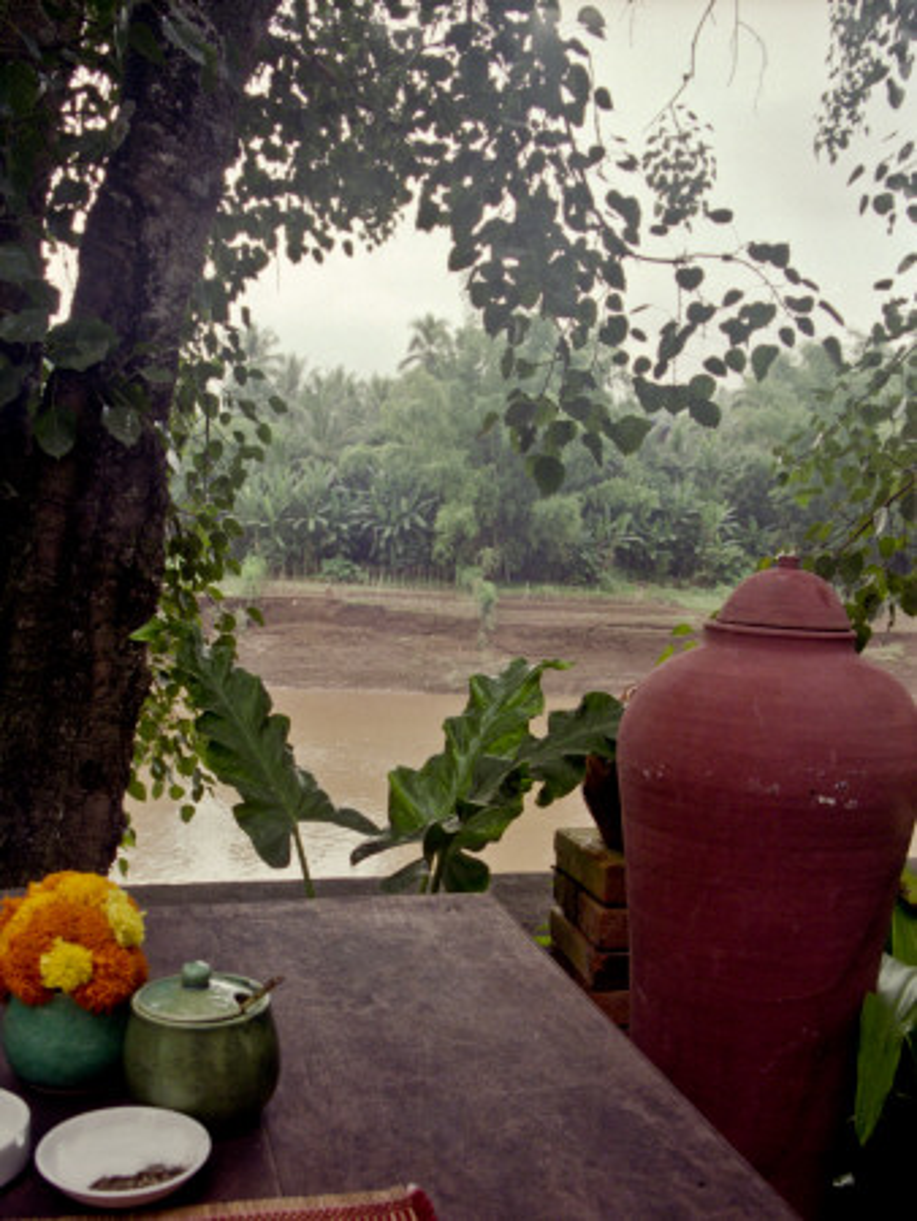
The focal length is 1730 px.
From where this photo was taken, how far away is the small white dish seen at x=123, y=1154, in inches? 39.7
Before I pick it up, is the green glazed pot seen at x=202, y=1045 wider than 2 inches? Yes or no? yes
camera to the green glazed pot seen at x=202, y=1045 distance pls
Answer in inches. 41.1
